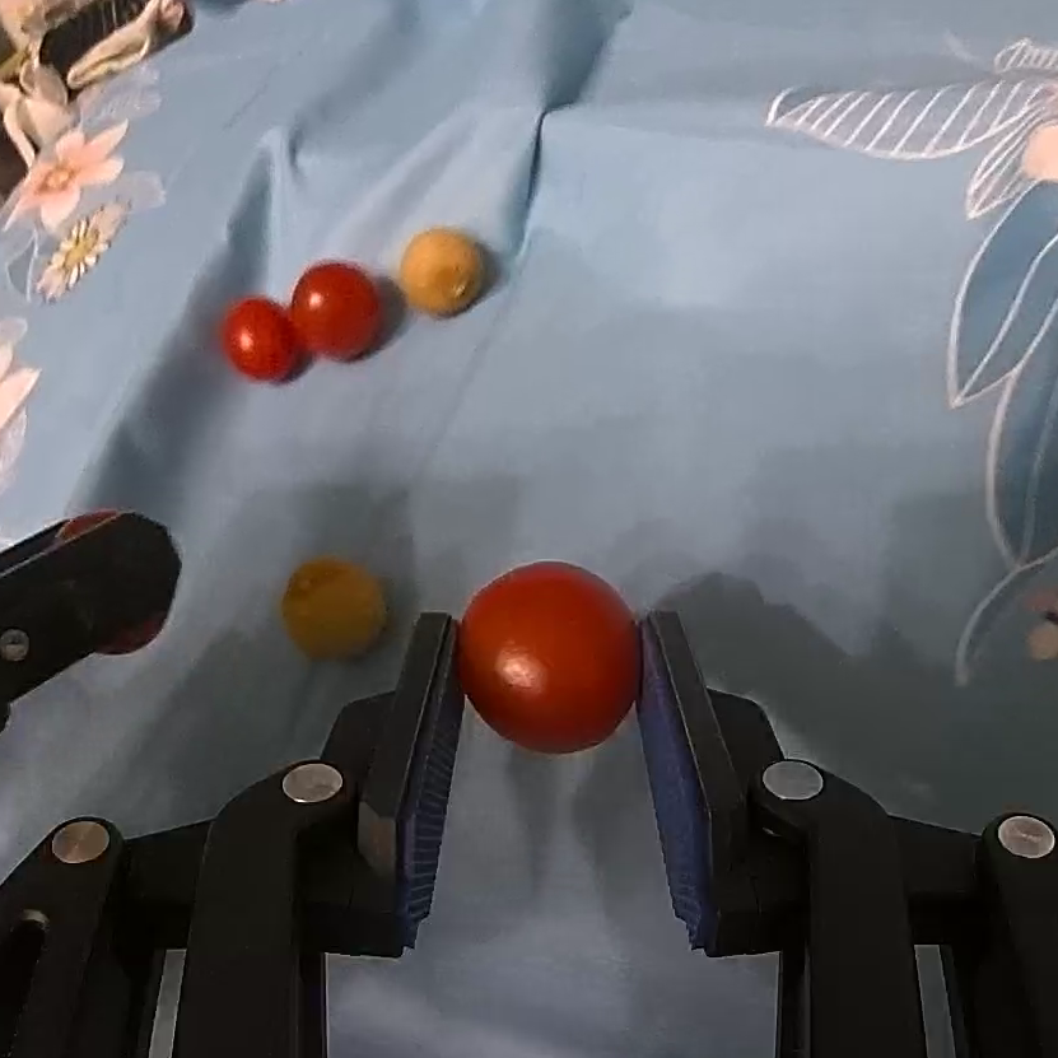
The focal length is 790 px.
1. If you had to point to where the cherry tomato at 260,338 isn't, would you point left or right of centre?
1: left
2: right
2
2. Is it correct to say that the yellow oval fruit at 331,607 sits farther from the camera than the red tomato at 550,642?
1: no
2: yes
2
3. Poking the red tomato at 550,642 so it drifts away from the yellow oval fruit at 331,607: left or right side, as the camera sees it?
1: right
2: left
2
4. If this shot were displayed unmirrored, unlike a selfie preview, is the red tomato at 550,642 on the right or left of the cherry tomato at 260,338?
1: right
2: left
1
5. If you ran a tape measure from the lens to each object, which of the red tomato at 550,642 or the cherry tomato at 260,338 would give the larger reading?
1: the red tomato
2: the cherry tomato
2
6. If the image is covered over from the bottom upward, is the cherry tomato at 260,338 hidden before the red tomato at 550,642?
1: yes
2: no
2
